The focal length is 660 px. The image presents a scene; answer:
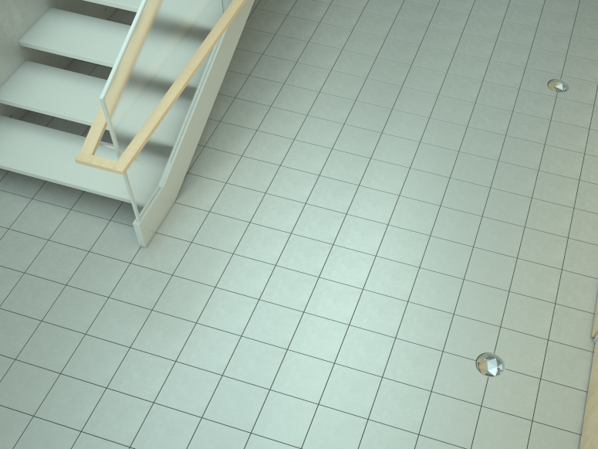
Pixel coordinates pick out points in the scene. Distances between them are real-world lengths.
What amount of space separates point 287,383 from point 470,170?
242 centimetres

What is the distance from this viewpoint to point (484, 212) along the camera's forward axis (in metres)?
5.09

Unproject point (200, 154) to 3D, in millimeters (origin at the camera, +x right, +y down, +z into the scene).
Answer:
(-777, -519, 5547)

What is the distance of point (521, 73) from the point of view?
628 centimetres

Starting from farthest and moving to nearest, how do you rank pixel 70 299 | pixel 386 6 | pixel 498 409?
pixel 386 6, pixel 70 299, pixel 498 409

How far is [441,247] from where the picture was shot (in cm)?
484

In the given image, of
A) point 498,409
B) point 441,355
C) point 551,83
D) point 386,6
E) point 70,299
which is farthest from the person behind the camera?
point 386,6

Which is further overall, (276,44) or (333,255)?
(276,44)

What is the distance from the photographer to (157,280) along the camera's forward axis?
4647 mm

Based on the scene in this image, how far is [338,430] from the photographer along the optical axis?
381 centimetres

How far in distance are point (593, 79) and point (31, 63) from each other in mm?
4730

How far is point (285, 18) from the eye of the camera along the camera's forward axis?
6864 mm

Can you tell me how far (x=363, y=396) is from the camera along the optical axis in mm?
3973

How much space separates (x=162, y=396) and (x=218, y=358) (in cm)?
44

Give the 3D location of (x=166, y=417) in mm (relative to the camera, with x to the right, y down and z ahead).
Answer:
(-818, 1154, 3883)

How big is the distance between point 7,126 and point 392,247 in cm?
311

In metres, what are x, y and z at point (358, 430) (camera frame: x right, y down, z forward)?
(0.36, 1.22, 3.81)

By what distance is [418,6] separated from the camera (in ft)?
23.0

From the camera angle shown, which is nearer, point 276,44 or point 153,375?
point 153,375

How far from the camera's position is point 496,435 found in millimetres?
3770

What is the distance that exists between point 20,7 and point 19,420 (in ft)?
10.8

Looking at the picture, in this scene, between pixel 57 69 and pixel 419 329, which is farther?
pixel 57 69

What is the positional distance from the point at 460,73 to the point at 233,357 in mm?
3517
